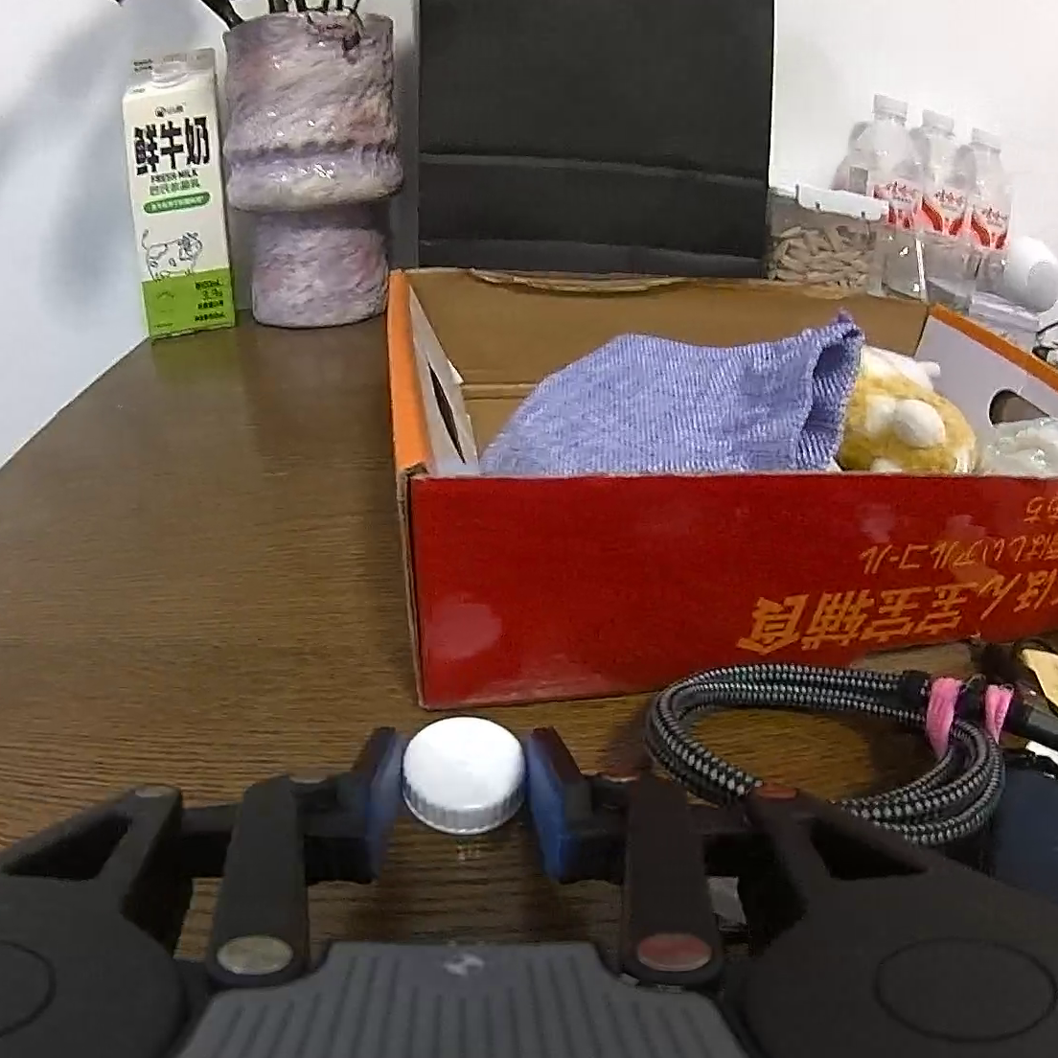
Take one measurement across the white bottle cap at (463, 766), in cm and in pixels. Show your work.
Actual span ≈ 2.7 cm
Edges: (463, 717), (463, 836)
Span in pixels = 836 - 717 = 119 px
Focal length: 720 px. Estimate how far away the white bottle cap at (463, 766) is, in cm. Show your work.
Distance = focal length · actual span / span in pixels = 720 · 2.7 / 119 = 16.3 cm
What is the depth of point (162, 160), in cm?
44.4
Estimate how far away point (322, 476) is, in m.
0.313
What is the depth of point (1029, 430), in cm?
22.6
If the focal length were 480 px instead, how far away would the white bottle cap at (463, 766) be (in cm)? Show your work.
Distance = focal length · actual span / span in pixels = 480 · 2.7 / 119 = 10.9 cm
